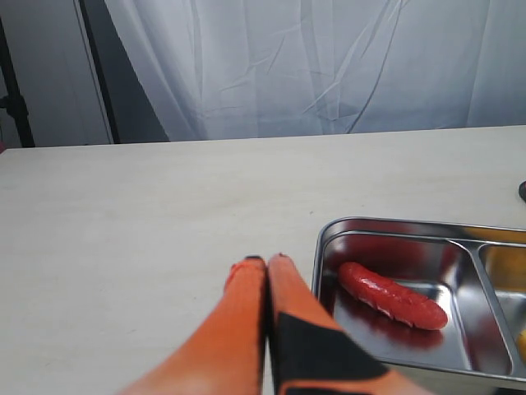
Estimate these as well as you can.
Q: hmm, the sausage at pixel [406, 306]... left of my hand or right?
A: The sausage at pixel [406, 306]? right.
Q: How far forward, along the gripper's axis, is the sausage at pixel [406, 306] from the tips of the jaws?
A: Something like 0.177 m.
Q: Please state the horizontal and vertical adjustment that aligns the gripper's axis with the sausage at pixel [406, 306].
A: The gripper should go 0.118 m to the right and 0.144 m down.
